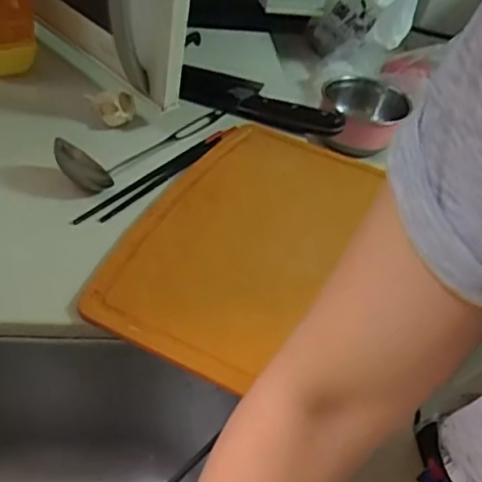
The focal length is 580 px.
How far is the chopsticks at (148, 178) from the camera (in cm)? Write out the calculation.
Edge pixels: (77, 225), (218, 133)
Real size ≈ 18.5 cm
Apparent size = √((218 − 77)² + (225 − 133)²) = 168 px
Distance from the camera = focal length × real size ÷ apparent size = 580 × 18.5 ÷ 168 = 63.9 cm
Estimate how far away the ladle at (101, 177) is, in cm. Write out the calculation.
Edge pixels: (52, 146), (223, 115)
Real size ≈ 19.4 cm
Apparent size = √((223 − 52)² + (146 − 115)²) = 174 px
Distance from the camera = focal length × real size ÷ apparent size = 580 × 19.4 ÷ 174 = 64.7 cm
